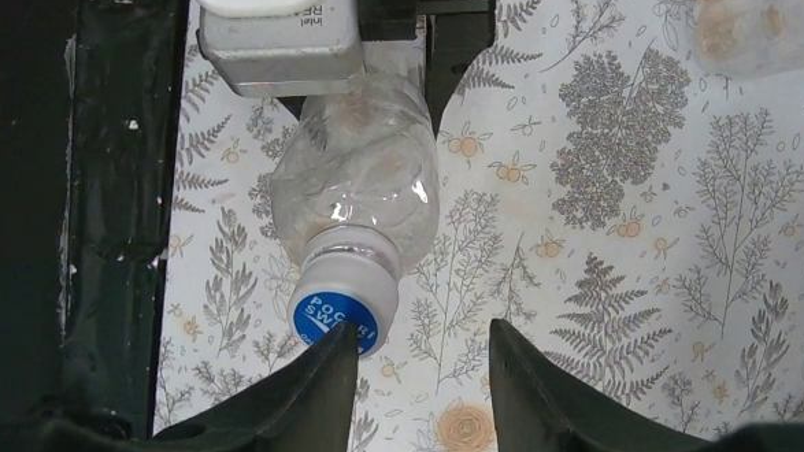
**Measure the sideways offset of the bottle located at (790, 14) from the jaws. Roughly is fine.**
Just about 7 inches right.

**Figure out whether the blue label located at (319, 311) lies left or right of the hand.**
Going by the photo, left.

**How far must the jaws travel forward to reach the level of the bottle located at (790, 14)? Roughly is fine.**
Something like 7 inches.

